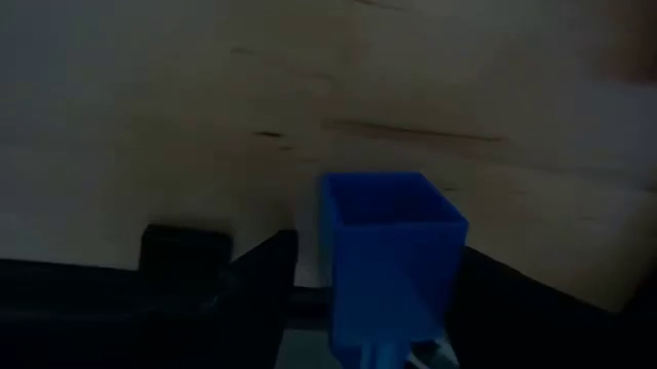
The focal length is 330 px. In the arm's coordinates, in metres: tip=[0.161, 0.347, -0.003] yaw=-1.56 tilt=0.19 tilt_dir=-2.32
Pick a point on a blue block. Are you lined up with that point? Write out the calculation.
Blue block: at (393, 229)
Going straight down, the gripper lands at: (364, 243)
Gap right in the picture ≈ 0.000 m
Gap up in the picture ≈ 0.024 m
Picture right, in the arm's axes = (cos(yaw), sin(yaw)) = (cos(-1.56), sin(-1.56)) = (0.011, -1.000)
Picture up, in the arm's axes = (-sin(yaw), cos(yaw)) = (1.000, 0.011)
Move = gap right × picture right + gap up × picture up = 0.000 × (0.011, -1.000) + 0.024 × (1.000, 0.011) = (0.024, 0.000) m
Goal = tip + move = (0.161, 0.347) + (0.024, 0.000) = (0.185, 0.347) m
Length of the move = √(0.024² + 0.000²) = 0.024 m
Lined up (within 0.02 m)? 0.024 ≥ 0.02, so no
